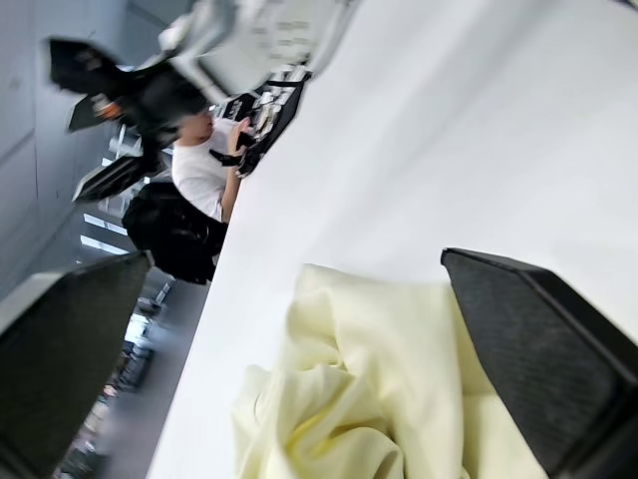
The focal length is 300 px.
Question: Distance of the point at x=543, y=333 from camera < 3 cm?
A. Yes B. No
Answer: B. No

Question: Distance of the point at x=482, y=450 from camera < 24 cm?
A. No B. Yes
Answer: B. Yes

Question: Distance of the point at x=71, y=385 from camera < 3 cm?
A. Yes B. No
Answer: B. No

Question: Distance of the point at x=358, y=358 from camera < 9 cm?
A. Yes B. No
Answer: B. No

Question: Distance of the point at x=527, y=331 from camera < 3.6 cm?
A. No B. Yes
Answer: A. No

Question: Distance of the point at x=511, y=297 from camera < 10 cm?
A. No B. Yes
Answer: B. Yes

